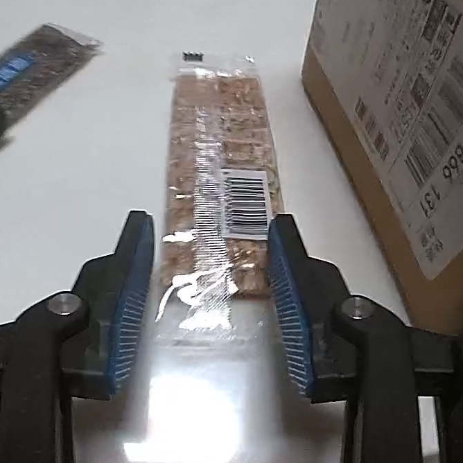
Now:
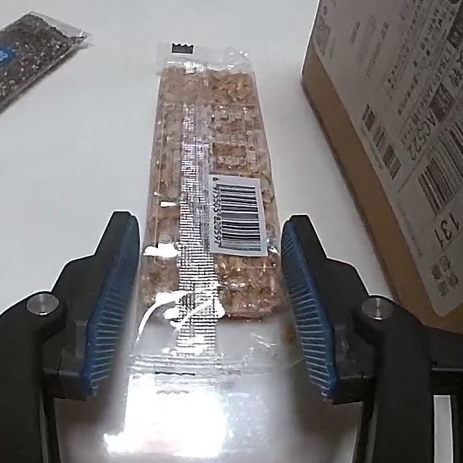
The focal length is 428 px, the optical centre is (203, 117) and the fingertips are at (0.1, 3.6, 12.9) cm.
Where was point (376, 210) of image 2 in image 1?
[370, 191]
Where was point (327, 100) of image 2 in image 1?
[324, 97]
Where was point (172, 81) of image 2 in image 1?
[184, 87]
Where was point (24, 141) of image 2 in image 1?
[47, 142]
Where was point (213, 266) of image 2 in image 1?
[225, 249]
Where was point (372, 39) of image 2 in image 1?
[361, 39]
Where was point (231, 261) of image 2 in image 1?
[241, 245]
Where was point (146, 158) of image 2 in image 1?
[162, 157]
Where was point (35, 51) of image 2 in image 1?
[53, 59]
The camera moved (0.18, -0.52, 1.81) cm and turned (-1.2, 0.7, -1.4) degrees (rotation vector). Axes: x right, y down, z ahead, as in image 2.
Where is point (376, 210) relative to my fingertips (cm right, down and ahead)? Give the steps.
Same point in image 1: (370, 191)
Lens distortion: noticeable, but triangulation still works here
Corrected for the turn = (370, 191) rotated by (1.2, -0.7, 1.4) degrees = (362, 185)
Disparity in y = 185 - 210 = -25 px
Pixels from centre = 185 - 117 = 68 px
Depth = (focal length × move down - pixels from centre × move ahead) / disparity = (428 × (-0.52) - 68 × 1.81) / (-25) = (-222.56 - 123.08) / (-25) = -345.64 / (-25) = 13.8 cm
Right of the camera ≈ 6.1 cm
Down from the camera ≈ 3.2 cm
From the fingertips = (right, down, depth) - fingertips = (6.1, 3.2, 13.8) - (0.1, 3.6, 12.9) = (6.0, -0.4, 0.9) cm
Between the fingers? no
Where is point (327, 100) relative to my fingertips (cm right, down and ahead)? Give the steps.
Same point in image 1: (324, 97)
Lens distortion: small
Corrected for the turn = (324, 97) rotated by (1.2, -0.7, 1.4) degrees = (319, 91)
Disparity in y = 91 - 100 = -9 px, too small to triangulate
Estimated depth ≈ 17.6 cm
Right of the camera ≈ 5.3 cm
Down from the camera ≈ -0.7 cm
From the fingertips = (right, down, depth) - fingertips = (5.3, -0.7, 17.6) - (0.1, 3.6, 12.9) = (5.2, -4.3, 4.7) cm
Between the fingers? no
